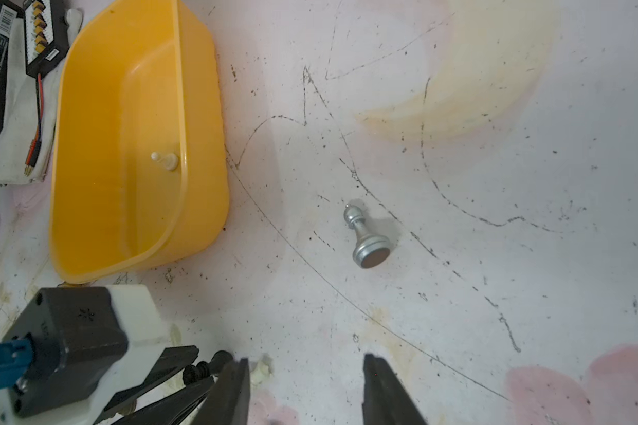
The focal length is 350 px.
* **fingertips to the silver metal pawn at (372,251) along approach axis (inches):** 4
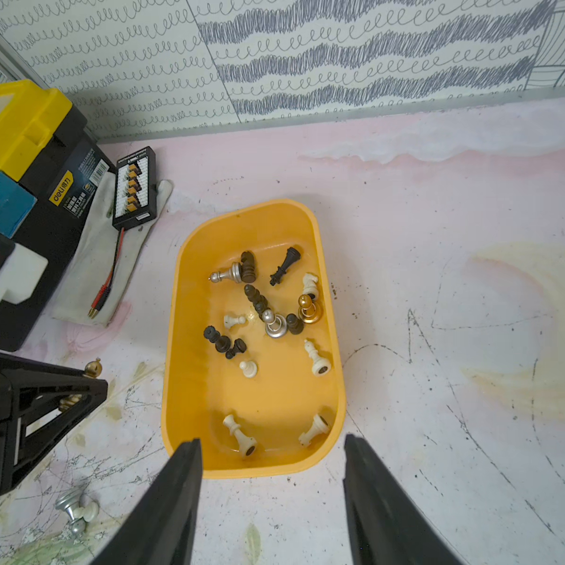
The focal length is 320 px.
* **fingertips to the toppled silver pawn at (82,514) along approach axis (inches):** 5
